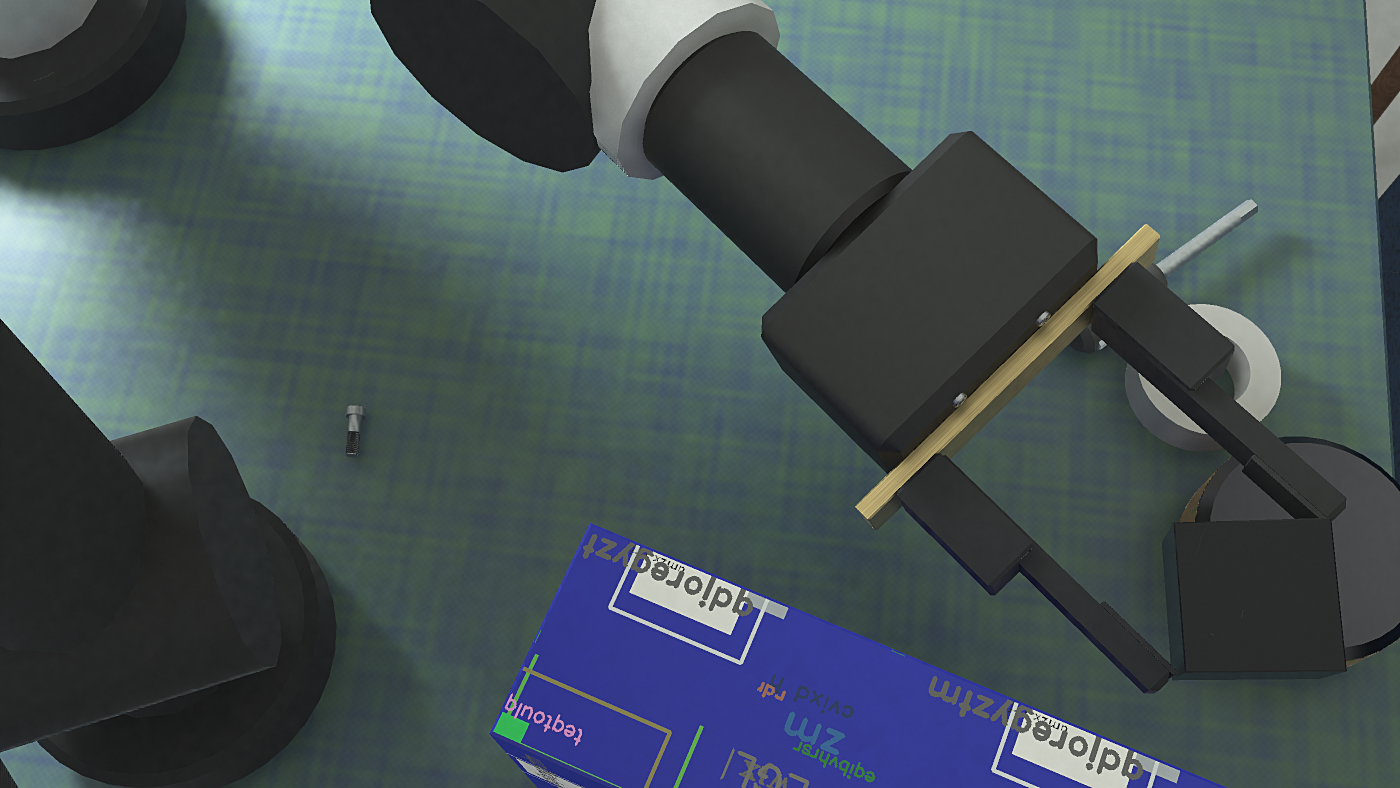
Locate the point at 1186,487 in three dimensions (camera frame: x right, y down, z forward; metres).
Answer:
(0.191, 0.037, 0.576)

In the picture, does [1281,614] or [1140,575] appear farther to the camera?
[1140,575]

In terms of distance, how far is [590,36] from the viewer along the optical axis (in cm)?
46.7

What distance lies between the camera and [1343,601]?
1.715ft

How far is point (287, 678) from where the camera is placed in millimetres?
516

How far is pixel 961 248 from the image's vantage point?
0.431 metres

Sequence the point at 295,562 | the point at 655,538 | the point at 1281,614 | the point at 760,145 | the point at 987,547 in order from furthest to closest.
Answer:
the point at 655,538, the point at 295,562, the point at 760,145, the point at 987,547, the point at 1281,614

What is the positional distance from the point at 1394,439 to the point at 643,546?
1.104 meters

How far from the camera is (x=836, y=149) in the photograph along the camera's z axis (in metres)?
0.447

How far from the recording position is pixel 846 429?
0.456 m

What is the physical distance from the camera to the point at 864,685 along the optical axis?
1.144 ft

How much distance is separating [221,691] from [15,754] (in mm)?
94

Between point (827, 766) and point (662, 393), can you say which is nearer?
point (827, 766)

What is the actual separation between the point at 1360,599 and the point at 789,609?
0.272 m

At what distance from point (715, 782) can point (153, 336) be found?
367 millimetres

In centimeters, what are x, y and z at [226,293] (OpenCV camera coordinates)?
(-19.7, -4.2, 61.2)

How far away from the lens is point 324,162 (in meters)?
0.635

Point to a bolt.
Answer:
(354,428)
